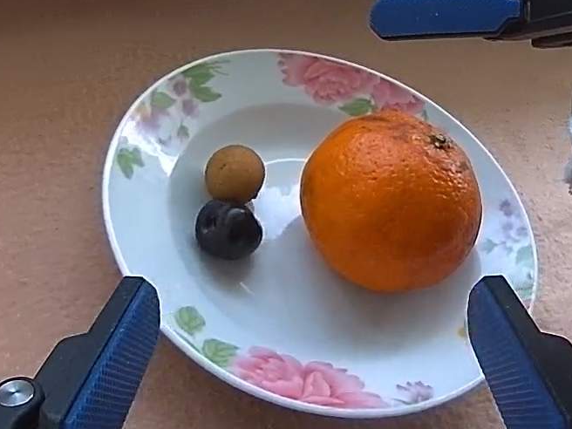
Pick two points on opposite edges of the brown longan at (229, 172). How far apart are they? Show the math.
Actual size ~ 2.4 cm
Edge pixels: (205, 168), (264, 179)
Size in pixels = sqrt((264 - 205)**2 + (179 - 168)**2) = 60 px
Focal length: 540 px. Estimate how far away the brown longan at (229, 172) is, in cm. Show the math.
Depth = focal length * actual size / size in pixels = 540 * 2.4 / 60 = 21.6 cm
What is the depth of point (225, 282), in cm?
18.9
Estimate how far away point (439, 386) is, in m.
0.161
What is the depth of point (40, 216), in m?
0.192
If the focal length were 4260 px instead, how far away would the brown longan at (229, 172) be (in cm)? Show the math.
Depth = focal length * actual size / size in pixels = 4260 * 2.4 / 60 = 170.4 cm
